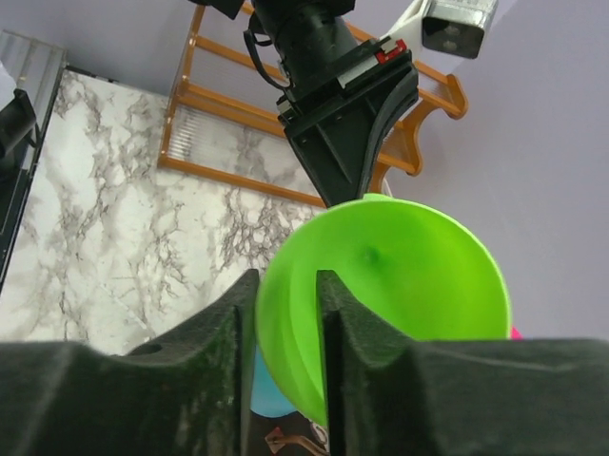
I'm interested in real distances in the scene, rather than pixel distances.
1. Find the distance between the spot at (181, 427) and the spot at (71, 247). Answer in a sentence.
The direct distance between the spot at (181, 427) and the spot at (71, 247) works out to 56.8 cm.
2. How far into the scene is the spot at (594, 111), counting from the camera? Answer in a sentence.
The spot at (594, 111) appears at a camera distance of 58.5 cm.
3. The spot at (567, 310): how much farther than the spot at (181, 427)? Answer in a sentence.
The depth of the spot at (567, 310) exceeds that of the spot at (181, 427) by 52.3 cm.
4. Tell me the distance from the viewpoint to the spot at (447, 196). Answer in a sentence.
Along the camera's viewing axis, the spot at (447, 196) is 81.7 cm out.
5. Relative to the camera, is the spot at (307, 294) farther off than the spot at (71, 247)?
No
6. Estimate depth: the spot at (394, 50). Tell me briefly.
The spot at (394, 50) is at a depth of 24.4 cm.
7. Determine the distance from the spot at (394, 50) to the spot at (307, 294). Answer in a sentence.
A straight line from the spot at (394, 50) to the spot at (307, 294) would be 17.9 cm long.
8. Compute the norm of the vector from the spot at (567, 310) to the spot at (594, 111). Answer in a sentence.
In the real scene, the spot at (567, 310) and the spot at (594, 111) are separated by 31.7 cm, point to point.
